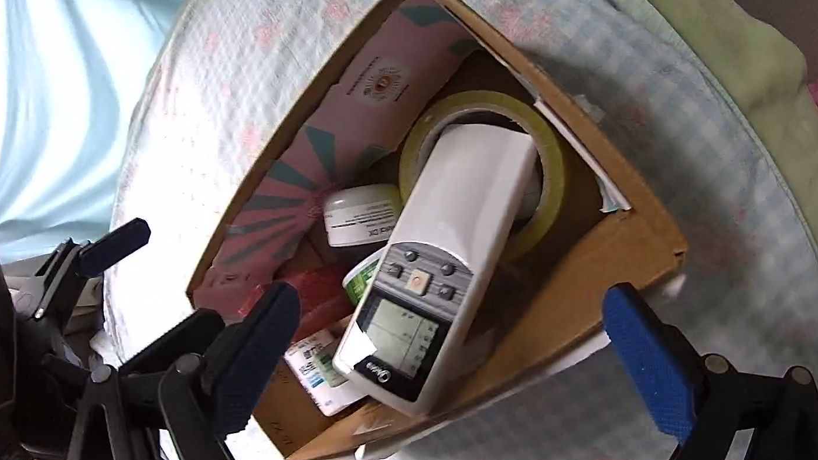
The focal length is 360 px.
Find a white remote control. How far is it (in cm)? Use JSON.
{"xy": [448, 253], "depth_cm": 16.7}
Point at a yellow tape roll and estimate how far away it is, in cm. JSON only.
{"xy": [542, 142], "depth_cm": 17.7}
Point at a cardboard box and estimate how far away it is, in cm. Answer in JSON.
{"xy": [636, 253], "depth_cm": 12.7}
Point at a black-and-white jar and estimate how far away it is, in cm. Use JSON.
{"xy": [360, 218], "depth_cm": 22.2}
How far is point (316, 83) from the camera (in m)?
0.166
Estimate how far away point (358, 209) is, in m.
0.223
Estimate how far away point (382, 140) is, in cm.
23.0
